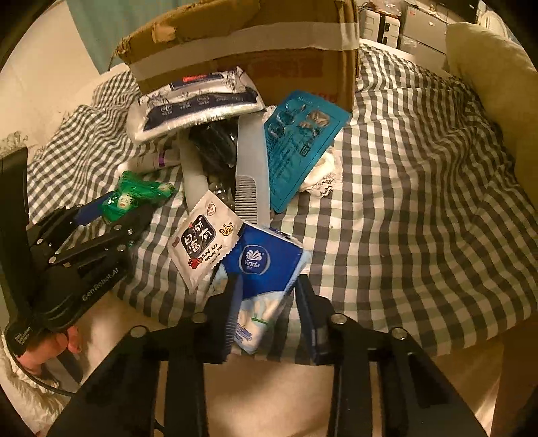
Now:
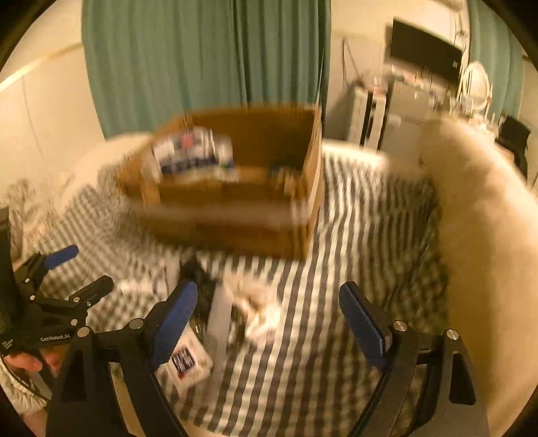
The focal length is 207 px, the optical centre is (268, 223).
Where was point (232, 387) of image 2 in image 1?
hidden
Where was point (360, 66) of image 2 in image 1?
out of view
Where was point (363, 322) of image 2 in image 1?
on the gripper
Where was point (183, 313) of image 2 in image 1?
on the gripper
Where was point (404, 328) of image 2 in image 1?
on the gripper
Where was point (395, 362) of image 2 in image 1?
on the gripper
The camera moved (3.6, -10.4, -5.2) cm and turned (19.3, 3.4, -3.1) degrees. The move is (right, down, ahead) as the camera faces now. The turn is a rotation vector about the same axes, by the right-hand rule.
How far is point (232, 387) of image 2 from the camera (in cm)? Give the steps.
Same point in image 1: hidden, so can't triangulate
Depth ≈ 17.5 cm
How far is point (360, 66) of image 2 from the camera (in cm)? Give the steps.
Same point in image 1: out of view, so can't triangulate
Depth ≈ 119.4 cm
